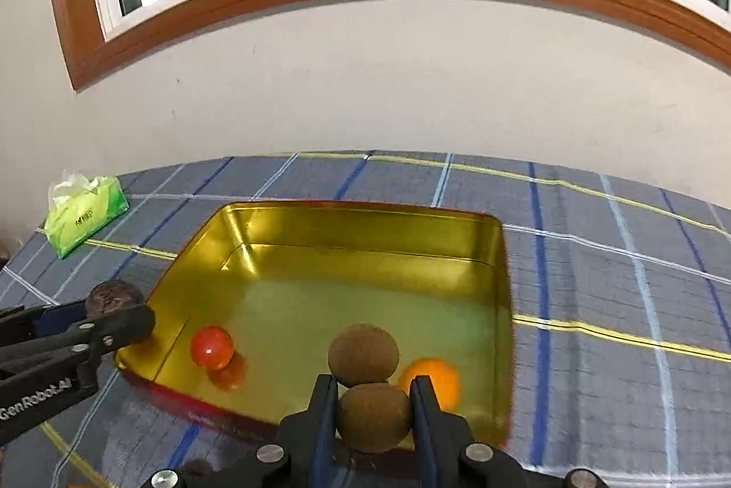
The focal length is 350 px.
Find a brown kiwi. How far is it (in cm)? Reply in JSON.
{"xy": [363, 353], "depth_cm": 11.9}
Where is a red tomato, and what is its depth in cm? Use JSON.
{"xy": [210, 345], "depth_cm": 21.3}
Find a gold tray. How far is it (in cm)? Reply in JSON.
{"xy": [283, 275], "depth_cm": 28.5}
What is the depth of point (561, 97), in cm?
41.6
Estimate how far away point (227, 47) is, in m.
0.463
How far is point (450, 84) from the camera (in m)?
0.452
